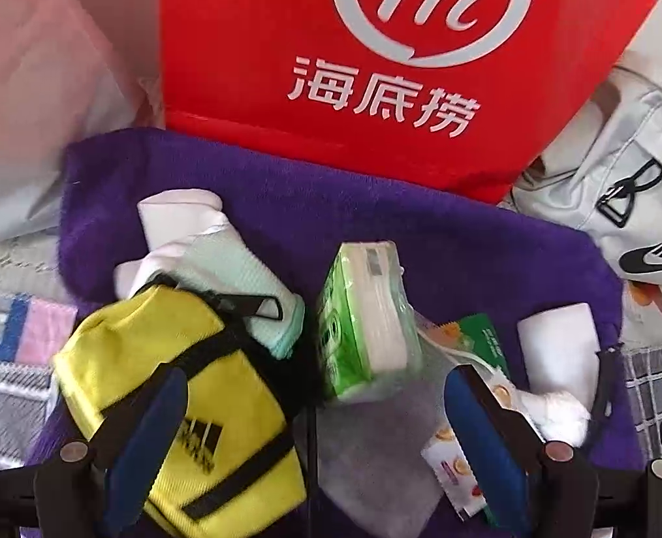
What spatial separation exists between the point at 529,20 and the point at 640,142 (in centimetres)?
15.5

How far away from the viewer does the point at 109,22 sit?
190 mm

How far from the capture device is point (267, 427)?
0.148 metres

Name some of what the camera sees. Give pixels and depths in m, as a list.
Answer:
- purple towel [486, 241]: 0.257 m
- white-mint sock [218, 254]: 0.159 m
- green tissue pack [365, 313]: 0.142 m
- grey bag [375, 457]: 0.186 m

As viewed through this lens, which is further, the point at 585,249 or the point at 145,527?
the point at 585,249

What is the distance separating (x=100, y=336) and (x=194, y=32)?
13.6 cm

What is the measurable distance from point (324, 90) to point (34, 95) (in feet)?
0.455

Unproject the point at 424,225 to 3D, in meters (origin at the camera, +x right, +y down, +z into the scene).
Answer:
(0.059, -0.027, 0.247)

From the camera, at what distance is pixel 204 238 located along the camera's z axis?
0.164 m

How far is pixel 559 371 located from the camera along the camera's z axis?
20.7 centimetres

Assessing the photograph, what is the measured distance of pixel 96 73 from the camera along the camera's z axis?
16.0 centimetres

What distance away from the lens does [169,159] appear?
20.1 cm

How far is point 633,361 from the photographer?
27.8cm

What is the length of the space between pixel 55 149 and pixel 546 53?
9.60 inches

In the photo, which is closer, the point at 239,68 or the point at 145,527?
the point at 145,527

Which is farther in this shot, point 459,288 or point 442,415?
point 459,288

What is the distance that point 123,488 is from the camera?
0.213ft

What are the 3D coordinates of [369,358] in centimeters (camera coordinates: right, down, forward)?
(1.3, 3.1, 13.8)
